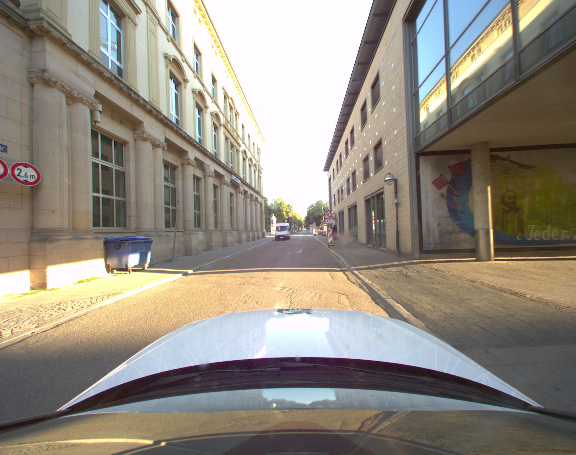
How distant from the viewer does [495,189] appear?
8342 mm

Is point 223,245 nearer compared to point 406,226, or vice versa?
point 406,226

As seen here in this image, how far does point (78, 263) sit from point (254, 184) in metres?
27.2

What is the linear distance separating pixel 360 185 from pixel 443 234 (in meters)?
8.33

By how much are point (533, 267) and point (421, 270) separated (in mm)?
3092

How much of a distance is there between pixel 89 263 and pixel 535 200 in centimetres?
1600

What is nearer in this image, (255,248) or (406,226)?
(406,226)

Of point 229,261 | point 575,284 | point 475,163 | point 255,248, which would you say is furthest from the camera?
point 255,248

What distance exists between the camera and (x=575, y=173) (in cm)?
820

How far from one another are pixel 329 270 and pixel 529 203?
26.6ft

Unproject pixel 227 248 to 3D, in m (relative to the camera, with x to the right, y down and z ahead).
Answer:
(-5.31, 1.83, 17.82)

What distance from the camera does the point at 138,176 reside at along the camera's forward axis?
9685mm

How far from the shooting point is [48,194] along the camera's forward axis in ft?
19.8

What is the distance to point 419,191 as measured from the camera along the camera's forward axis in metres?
8.55

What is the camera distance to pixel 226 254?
14.2 m

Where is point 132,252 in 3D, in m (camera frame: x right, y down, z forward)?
(-5.89, 0.96, 7.93)

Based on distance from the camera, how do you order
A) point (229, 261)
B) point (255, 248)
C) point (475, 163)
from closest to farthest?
point (475, 163) → point (229, 261) → point (255, 248)

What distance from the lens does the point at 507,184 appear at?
27.3ft

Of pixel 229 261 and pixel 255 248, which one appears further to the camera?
pixel 255 248

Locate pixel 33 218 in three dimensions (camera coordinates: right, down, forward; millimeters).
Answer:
(-7167, -198, 5964)

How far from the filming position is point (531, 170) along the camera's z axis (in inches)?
326

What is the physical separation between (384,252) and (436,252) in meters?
3.02

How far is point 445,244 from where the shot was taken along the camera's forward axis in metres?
8.44
